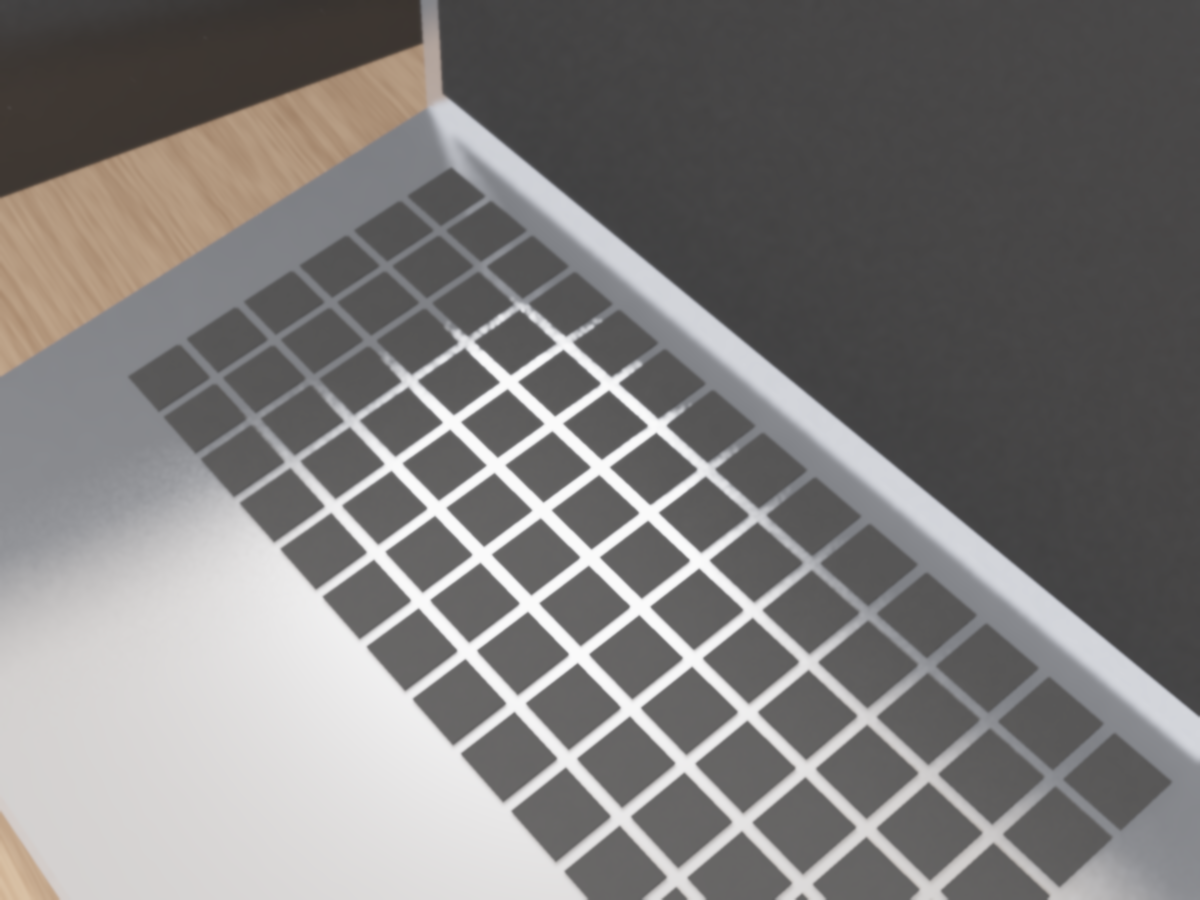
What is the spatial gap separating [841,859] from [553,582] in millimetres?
98

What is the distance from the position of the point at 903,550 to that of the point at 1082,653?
0.158ft

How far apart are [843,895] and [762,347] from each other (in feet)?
0.467

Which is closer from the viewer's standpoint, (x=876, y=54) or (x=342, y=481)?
(x=876, y=54)

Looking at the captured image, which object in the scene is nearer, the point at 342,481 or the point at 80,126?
the point at 342,481

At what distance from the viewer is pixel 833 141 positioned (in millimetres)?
386

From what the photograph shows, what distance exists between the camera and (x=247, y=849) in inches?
15.51

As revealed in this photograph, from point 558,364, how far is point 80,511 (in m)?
0.130

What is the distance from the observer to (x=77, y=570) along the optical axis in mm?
443

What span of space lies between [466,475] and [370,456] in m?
0.027

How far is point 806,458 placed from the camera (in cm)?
44.1

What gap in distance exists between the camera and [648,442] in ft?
1.467

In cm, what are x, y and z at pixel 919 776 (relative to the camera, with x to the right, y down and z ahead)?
(7.0, 7.2, 38.8)

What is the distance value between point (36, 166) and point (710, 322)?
8.76 inches

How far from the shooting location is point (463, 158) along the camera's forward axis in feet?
1.691

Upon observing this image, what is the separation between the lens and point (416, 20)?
557 millimetres

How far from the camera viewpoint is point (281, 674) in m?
0.420

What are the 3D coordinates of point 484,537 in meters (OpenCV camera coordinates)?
(-0.029, 0.022, 0.435)

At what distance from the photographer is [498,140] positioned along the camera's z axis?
1.664 ft

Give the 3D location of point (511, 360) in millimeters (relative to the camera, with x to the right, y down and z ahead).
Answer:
(-24, -24, 468)

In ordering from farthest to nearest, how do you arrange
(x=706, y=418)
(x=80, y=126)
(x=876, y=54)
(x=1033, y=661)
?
(x=80, y=126) → (x=706, y=418) → (x=1033, y=661) → (x=876, y=54)

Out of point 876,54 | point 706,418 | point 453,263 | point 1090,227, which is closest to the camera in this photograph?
point 1090,227
